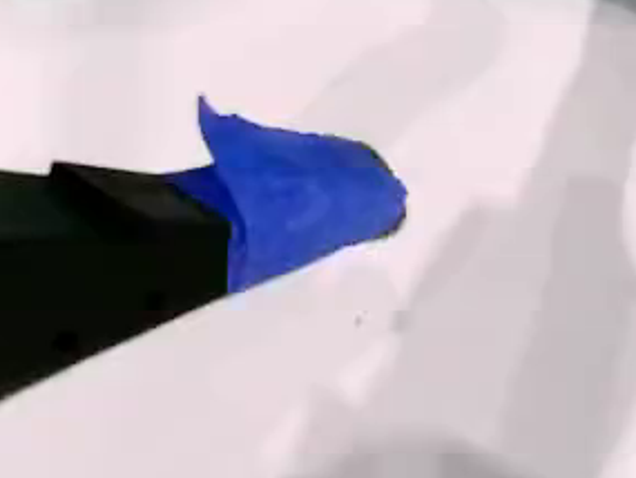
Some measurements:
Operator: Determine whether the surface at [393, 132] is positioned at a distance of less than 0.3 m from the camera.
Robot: yes
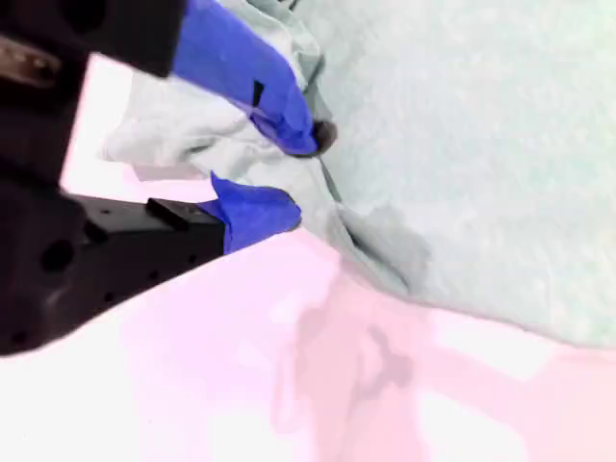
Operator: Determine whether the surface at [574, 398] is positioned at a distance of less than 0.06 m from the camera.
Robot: no
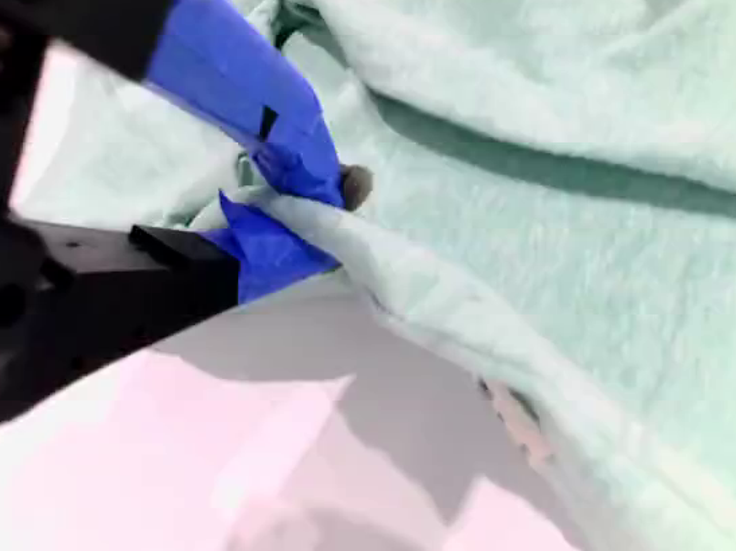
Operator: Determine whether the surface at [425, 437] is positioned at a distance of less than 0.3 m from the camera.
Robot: yes
